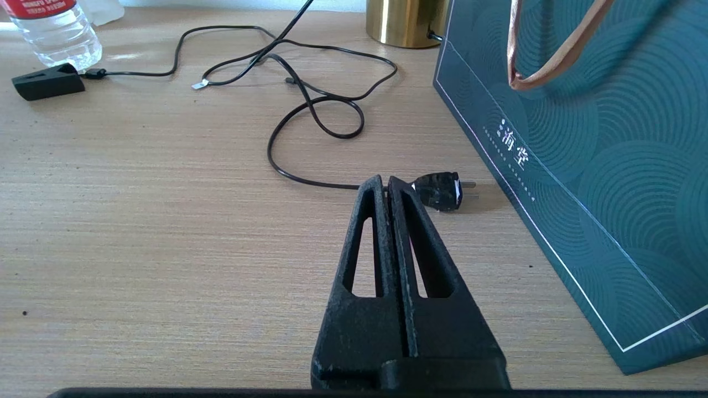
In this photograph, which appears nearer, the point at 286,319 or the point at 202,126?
the point at 286,319

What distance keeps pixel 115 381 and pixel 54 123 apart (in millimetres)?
273

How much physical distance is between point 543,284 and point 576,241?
0.113 ft

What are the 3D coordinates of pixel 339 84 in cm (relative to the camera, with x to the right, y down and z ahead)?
(-1.7, -12.1, 37.0)

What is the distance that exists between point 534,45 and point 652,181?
4.10 inches

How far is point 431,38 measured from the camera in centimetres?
41.0

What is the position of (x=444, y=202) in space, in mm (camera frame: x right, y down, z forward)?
(62, 1, 248)

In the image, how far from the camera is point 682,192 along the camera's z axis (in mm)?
143

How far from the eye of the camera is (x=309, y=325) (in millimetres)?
200

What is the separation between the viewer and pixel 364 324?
71 mm

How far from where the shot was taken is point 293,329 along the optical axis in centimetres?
19.9

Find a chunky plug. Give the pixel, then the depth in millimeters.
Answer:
(440, 191), 248 millimeters

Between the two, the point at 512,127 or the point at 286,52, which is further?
the point at 286,52

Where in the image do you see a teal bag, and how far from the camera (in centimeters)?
(597, 137), 17.9 centimeters

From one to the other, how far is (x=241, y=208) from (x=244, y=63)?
0.216 meters

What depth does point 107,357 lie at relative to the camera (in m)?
0.189

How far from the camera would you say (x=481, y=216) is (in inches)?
10.03

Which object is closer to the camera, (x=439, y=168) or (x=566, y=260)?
(x=566, y=260)

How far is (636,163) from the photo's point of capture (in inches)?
6.31
